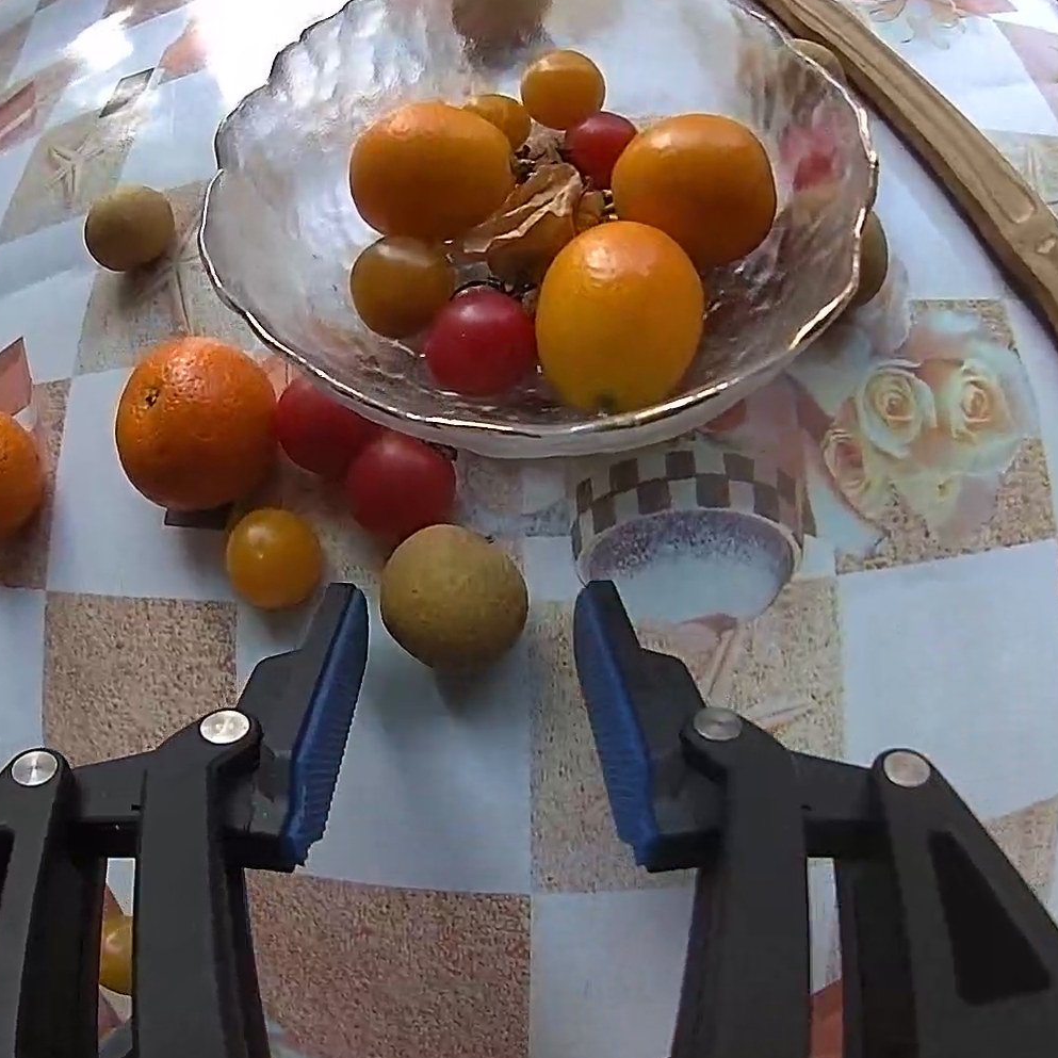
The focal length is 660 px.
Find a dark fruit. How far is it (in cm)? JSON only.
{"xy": [481, 347], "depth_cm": 12.4}
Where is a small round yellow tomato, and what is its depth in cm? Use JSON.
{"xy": [564, 87], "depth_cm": 14.0}
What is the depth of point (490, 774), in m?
0.120
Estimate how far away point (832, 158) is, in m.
0.104
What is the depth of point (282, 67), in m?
0.125
